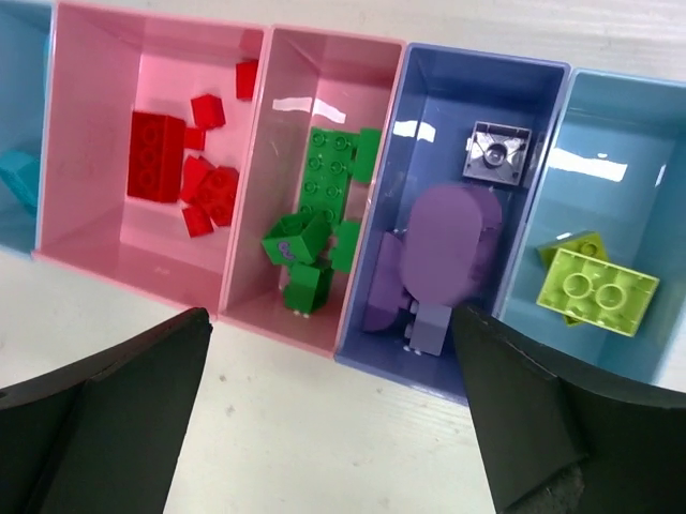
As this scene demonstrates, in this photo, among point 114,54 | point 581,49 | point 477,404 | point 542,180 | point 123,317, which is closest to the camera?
point 477,404

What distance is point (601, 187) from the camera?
24.6 cm

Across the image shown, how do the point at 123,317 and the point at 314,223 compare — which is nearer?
the point at 314,223

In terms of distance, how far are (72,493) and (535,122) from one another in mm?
254

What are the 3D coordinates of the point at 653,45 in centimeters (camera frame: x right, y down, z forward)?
(17.1, -11.9, 23.3)

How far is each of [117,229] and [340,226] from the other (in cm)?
20.4

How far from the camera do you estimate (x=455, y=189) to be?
201mm

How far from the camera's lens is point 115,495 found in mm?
89

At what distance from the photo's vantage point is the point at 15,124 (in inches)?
12.66

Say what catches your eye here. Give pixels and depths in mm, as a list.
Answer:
- narrow glossy pink plastic bin (306, 107): 279 mm

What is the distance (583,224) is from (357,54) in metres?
0.165

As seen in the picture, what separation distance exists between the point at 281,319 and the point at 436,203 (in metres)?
0.118

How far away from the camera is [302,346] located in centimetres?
23.4

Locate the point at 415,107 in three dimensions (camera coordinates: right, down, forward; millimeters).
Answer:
(40, -88, 243)

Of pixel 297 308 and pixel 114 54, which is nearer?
pixel 297 308

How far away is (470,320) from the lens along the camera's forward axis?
0.129 metres

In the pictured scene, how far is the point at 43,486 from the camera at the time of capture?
0.069 meters

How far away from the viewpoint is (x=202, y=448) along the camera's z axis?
0.358 metres
